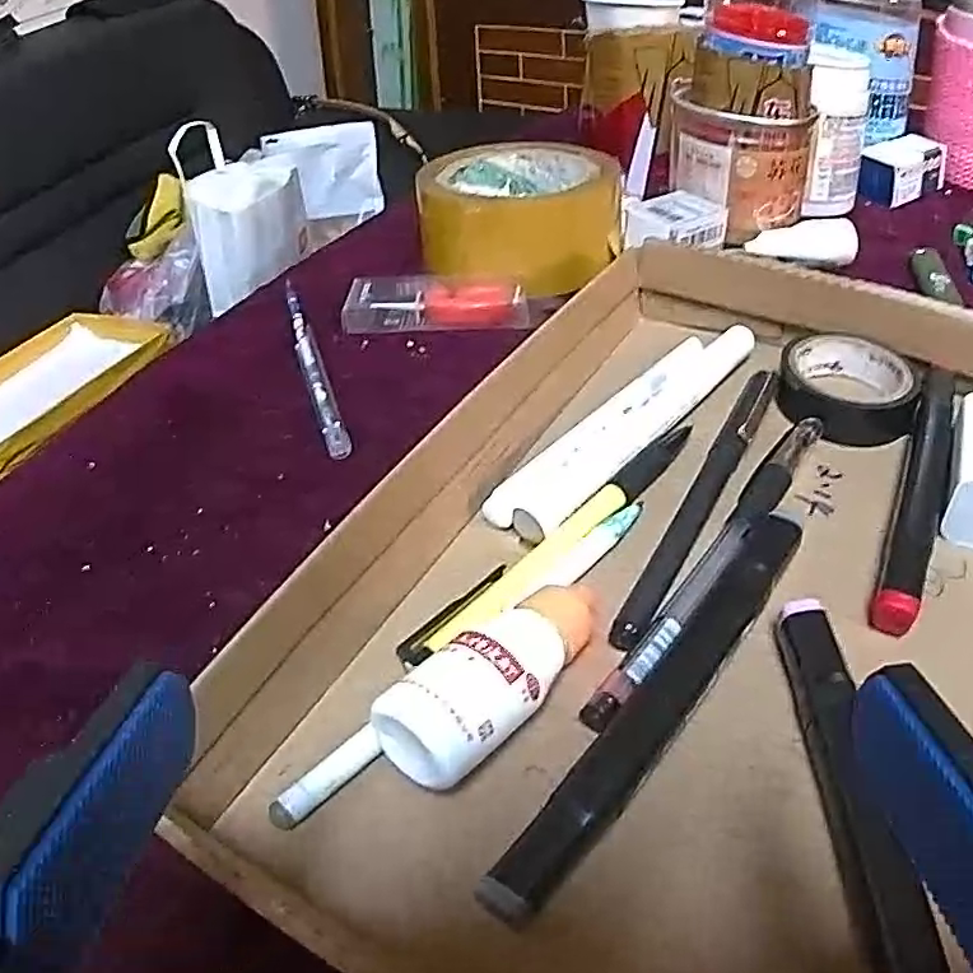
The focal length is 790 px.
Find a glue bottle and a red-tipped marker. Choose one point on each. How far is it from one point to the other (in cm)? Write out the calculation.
Glue bottle: at (480, 702), depth ≈ 17.3 cm
Red-tipped marker: at (909, 511), depth ≈ 23.1 cm
Difference in the image plane ≈ 13.9 cm
Depth difference = 23.1 - 17.3 = 5.8 cm
Straight-line distance = √(difference in the image plane² + depth difference²) = √(13.9² + 5.8²) = 15.1 cm
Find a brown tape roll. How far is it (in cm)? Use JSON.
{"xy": [518, 212], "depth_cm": 36.0}
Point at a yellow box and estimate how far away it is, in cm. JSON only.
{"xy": [41, 396], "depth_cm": 79.8}
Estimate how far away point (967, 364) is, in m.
0.29
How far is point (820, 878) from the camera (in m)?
0.15
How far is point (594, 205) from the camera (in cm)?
37.3
